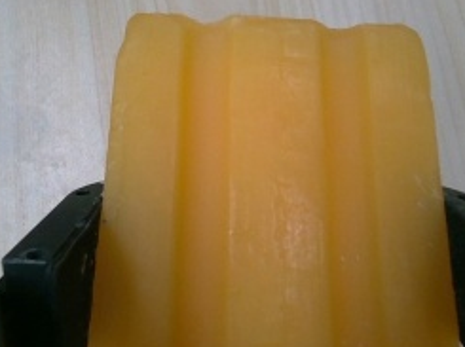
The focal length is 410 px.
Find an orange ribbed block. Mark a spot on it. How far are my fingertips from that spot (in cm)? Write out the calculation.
Where the fingertips would meet: pixel (257, 198), depth ≈ 11.2 cm
Orange ribbed block: pixel (274, 279), depth ≈ 7.4 cm
Ahead = object depth - fingertip depth = 7.4 - 11.2 = -3.8 cm
Right of the fingertips ≈ 0.0 cm
Down from the fingertips ≈ 1.2 cm
Distance = sqrt(ahead^2 + right^2 + down^2) = sqrt((-3.8)^2 + 0.0^2 + 1.2^2) = 4.0 cm
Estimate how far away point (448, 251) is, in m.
0.08
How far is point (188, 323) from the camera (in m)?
0.07
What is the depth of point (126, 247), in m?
0.08
